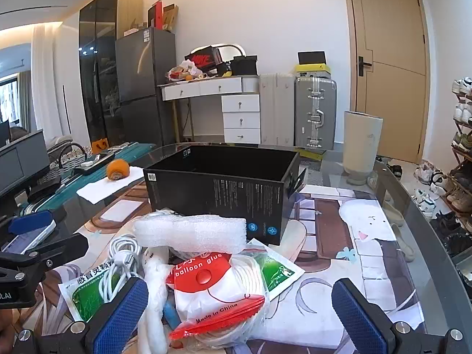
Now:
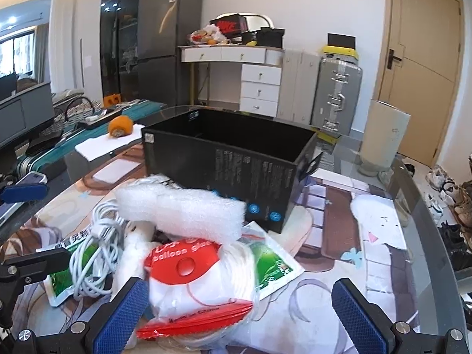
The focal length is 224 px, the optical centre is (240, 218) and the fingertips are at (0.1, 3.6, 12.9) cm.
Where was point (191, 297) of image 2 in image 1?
[212, 297]
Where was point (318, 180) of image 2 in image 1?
[306, 194]
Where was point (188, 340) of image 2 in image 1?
[213, 339]
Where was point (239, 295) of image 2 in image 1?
[252, 292]
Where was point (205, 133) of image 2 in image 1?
[199, 167]
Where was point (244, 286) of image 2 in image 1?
[254, 288]
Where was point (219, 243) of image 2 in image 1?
[229, 253]
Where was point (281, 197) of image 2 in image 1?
[274, 212]
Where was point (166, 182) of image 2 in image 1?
[172, 214]
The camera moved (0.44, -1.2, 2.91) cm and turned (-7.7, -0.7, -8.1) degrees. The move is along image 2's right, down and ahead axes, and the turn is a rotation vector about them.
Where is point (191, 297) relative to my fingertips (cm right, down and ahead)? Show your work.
Same point in image 1: (212, 297)
Lens distortion: small
Corrected for the turn = (212, 297) rotated by (7.7, 0.7, 8.1) degrees = (207, 260)
Disparity in y = 260 - 297 = -37 px
Pixels from centre = 260 - 218 = 42 px
Depth = (focal length * move down - pixels from centre * move ahead) / disparity = (224 * (-1.2) - 42 * 2.91) / (-37) = (-268.8 - 122.22) / (-37) = -391.02 / (-37) = 10.6 cm
Right of the camera: about -2.4 cm
Down from the camera: about 4.0 cm
Offset = (right, down, depth) - fingertips = (-2.4, 4.0, 10.6) - (0.1, 3.6, 12.9) = (-2.5, 0.4, -2.3) cm
Between the fingers? maybe
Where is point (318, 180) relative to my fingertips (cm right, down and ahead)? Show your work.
Same point in image 1: (306, 194)
Lens distortion: small
Corrected for the turn = (306, 194) rotated by (7.7, 0.7, 8.1) degrees = (315, 173)
Disparity in y = 173 - 180 = -7 px, too small to triangulate
Depth: about 30.5 cm
Right of the camera: about 11.3 cm
Down from the camera: about -5.5 cm
Offset = (right, down, depth) - fingertips = (11.3, -5.5, 30.5) - (0.1, 3.6, 12.9) = (11.2, -9.1, 17.6) cm
Between the fingers? no
